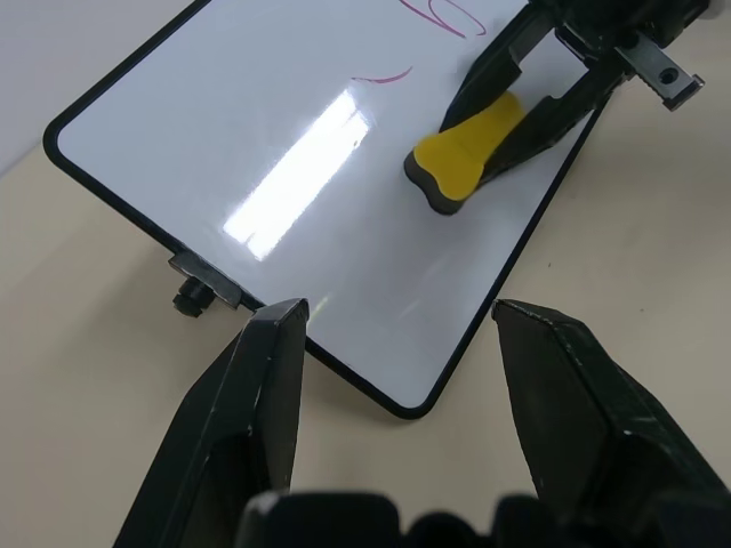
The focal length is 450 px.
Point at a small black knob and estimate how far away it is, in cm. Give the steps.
Position in the image: (194, 297)
Edges: (181, 313), (203, 284)
Size in the image = √((203 − 181)² + (313 − 284)²) = 36 px
Physical size ≈ 1.4 cm
Depth = focal length × physical size ÷ size in the image = 450 × 1.4 ÷ 36 = 17.5 cm
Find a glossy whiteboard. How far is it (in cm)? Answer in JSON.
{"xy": [259, 134], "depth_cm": 19.0}
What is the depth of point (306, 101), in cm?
20.3
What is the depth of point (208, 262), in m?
0.173
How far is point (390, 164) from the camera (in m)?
0.210
